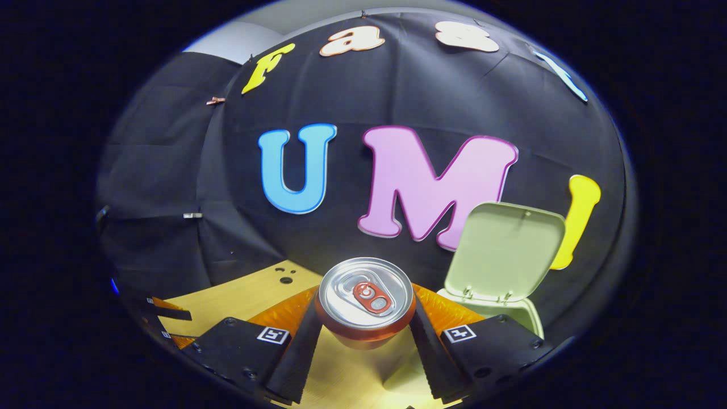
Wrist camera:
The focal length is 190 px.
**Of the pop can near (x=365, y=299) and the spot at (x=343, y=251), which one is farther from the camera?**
spot at (x=343, y=251)

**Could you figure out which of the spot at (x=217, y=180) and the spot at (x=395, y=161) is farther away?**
spot at (x=217, y=180)

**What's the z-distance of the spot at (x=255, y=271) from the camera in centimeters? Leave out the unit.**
74.2

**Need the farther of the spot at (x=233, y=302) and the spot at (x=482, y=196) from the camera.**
spot at (x=233, y=302)

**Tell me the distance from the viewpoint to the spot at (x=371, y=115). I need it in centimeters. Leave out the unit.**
39.0

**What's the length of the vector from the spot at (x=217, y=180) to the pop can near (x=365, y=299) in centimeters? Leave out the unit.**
76.0

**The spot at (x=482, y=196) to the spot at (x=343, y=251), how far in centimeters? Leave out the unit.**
43.8

